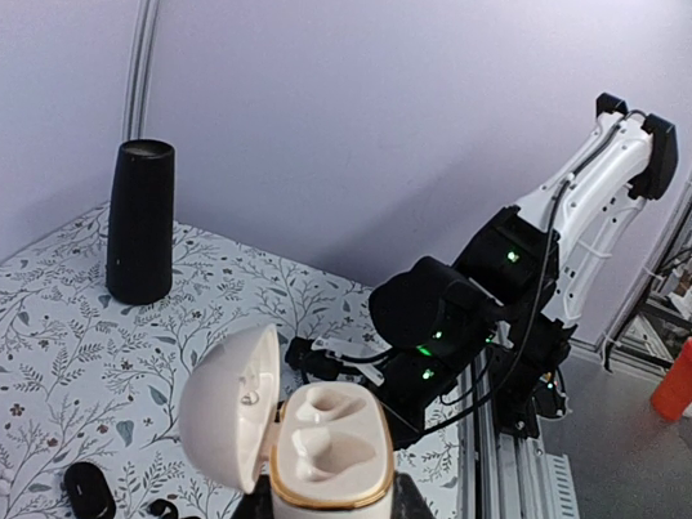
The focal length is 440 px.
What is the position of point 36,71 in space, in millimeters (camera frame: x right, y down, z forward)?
(-441, -275, 484)

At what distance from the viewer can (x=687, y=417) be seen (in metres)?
0.654

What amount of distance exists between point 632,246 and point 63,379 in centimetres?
90.3

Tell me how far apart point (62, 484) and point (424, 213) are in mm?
659

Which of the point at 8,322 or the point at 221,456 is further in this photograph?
the point at 8,322

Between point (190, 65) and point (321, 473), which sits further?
point (190, 65)

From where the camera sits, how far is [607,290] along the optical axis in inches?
29.01

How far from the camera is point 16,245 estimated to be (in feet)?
1.826

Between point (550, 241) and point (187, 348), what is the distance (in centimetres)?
42.8

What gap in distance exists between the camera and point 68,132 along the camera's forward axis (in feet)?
1.985

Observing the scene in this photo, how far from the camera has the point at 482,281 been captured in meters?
0.372

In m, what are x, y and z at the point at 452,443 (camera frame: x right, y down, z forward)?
(0.132, 0.224, 0.495)

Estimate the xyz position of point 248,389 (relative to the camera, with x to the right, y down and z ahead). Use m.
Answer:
(-0.017, 0.023, 0.075)

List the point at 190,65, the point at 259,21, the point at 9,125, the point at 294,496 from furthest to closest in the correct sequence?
the point at 190,65
the point at 259,21
the point at 9,125
the point at 294,496

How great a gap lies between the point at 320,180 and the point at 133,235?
354 millimetres

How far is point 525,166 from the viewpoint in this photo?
0.682 metres

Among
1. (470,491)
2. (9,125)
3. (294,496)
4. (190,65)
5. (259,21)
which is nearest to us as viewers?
(294,496)

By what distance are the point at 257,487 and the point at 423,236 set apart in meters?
0.707

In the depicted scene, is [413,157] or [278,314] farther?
[413,157]

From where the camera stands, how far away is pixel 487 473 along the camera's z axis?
463 mm

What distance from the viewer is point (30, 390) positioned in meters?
0.377

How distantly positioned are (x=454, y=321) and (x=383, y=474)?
26.1 cm

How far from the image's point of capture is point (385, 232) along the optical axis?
77.9 cm
